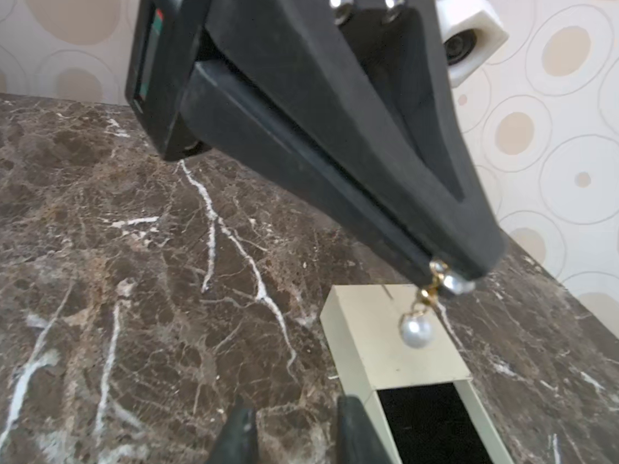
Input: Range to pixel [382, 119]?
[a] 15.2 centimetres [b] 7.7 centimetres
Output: [b]
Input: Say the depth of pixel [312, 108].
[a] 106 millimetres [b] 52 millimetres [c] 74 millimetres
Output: [c]
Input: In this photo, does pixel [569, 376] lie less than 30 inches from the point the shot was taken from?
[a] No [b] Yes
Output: [b]
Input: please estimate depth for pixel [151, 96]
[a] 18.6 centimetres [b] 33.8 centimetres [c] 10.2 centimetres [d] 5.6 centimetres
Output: [c]
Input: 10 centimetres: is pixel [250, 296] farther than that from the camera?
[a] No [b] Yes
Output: [b]
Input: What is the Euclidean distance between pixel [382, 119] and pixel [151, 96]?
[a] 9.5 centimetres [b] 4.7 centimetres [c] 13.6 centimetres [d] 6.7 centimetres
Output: [d]
